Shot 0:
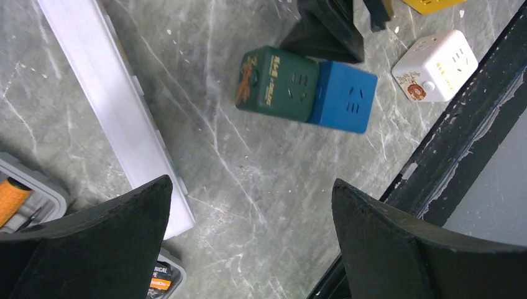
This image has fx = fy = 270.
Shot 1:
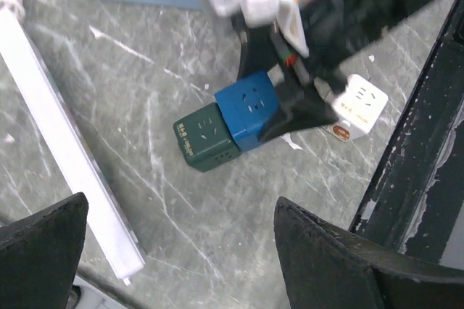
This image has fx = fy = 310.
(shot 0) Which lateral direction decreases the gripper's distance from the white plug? right
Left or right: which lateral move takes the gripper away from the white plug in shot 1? left
